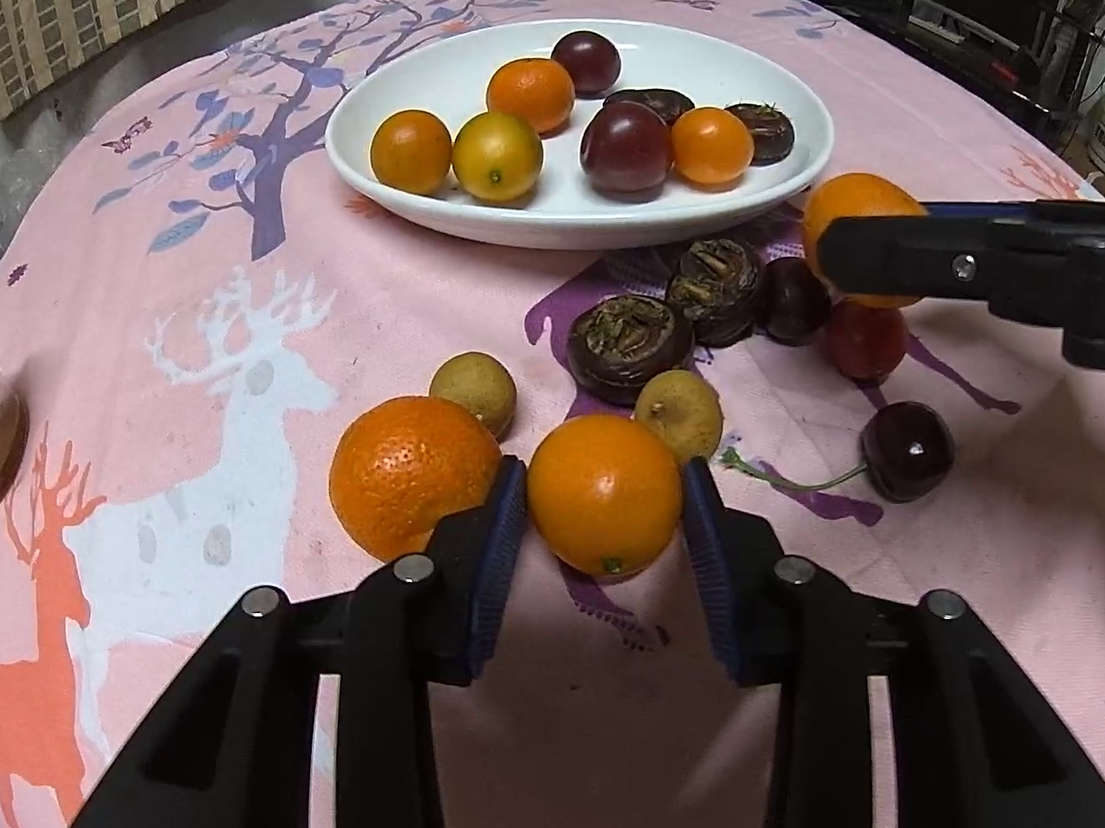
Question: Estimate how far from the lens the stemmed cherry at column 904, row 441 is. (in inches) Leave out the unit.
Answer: 5.0

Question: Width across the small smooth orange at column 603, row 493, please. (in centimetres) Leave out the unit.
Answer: 3.6

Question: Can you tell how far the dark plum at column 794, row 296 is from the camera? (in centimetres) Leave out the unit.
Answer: 16.1

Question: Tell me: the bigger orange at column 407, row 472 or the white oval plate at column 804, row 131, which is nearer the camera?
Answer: bigger orange

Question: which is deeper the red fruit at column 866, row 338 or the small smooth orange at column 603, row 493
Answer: red fruit

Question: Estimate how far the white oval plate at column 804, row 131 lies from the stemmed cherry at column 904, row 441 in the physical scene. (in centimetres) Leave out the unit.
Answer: 17.8

